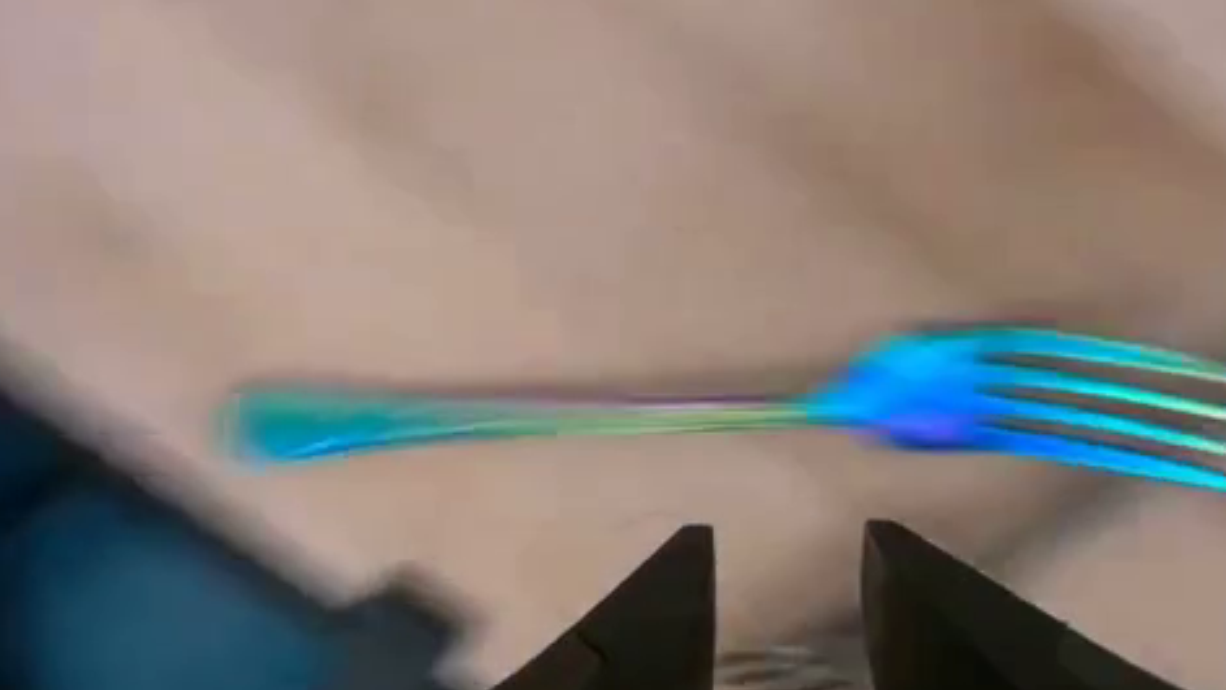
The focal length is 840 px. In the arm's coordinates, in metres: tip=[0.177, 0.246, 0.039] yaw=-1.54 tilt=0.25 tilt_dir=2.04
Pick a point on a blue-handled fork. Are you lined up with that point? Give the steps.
Blue-handled fork: at (959, 389)
Spot straight below the gripper: (837, 392)
Error right in the picture ≈ 0.021 m
Error up in the picture ≈ 0.003 m
Picture right, in the arm's axes = (cos(yaw), sin(yaw)) = (cos(-1.54), sin(-1.54)) = (0.031, -1.000)
Picture up, in the arm's axes = (-sin(yaw), cos(yaw)) = (1.000, 0.031)
Move = error right × picture right + error up × picture up = 0.021 × (0.031, -1.000) + 0.003 × (1.000, 0.031) = (0.004, -0.021) m
Target = tip + move = (0.177, 0.246) + (0.004, -0.021) = (0.181, 0.225) m
Length of the move = √(0.004² + (-0.021)²) = 0.021 m
Lined up (within 0.02 m)? 0.021 ≥ 0.02, so no
